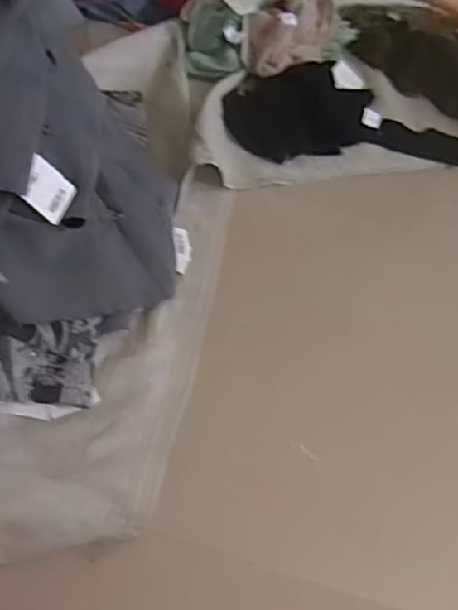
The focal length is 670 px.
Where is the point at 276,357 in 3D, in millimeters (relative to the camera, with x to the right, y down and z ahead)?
(74, 82, 1056)

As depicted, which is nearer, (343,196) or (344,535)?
(344,535)

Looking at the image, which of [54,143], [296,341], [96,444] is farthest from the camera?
[296,341]

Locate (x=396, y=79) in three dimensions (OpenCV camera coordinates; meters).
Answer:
(0.336, -0.453, 1.338)

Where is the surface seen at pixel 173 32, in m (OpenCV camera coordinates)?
(-0.107, -0.524, 1.254)

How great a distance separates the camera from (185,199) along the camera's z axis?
1.011 meters

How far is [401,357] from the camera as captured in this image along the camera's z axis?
1.054m

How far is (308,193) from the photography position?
1108 millimetres

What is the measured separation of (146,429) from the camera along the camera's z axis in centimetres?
79.8

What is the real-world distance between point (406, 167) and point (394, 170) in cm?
2.4

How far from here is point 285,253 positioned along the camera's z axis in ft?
3.571

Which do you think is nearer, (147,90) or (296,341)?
(296,341)

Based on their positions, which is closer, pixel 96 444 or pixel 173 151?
pixel 96 444

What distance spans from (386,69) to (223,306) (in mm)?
655

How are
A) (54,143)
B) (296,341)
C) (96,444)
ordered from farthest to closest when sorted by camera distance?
(296,341) > (54,143) > (96,444)

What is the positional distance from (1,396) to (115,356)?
0.483 ft

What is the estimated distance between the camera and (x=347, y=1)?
1.489 m

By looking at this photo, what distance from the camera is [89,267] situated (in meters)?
0.857

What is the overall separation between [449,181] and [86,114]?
0.620m

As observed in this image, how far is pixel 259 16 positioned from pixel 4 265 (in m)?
0.775

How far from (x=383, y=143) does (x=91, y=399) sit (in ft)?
2.327

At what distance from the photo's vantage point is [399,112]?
1252 millimetres

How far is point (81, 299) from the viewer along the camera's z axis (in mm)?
852
